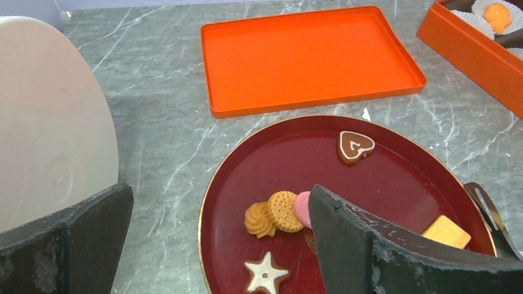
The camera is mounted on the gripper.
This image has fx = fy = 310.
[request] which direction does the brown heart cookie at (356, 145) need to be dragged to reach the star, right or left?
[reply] left
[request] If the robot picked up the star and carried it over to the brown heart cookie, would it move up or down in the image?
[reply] up
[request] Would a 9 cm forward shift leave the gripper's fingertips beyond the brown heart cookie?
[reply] no
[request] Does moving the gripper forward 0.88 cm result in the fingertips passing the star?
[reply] no
